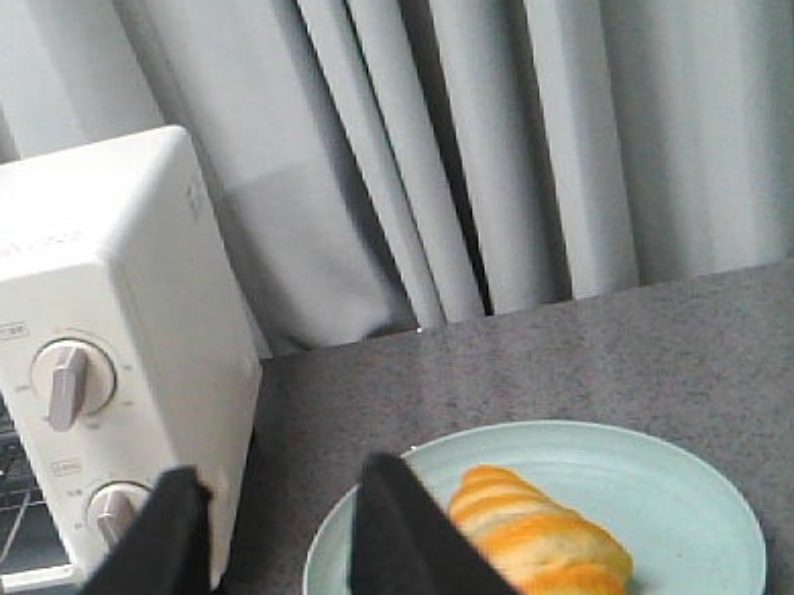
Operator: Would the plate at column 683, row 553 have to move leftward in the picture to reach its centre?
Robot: yes
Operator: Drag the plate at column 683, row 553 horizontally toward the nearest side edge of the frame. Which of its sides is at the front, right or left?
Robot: right
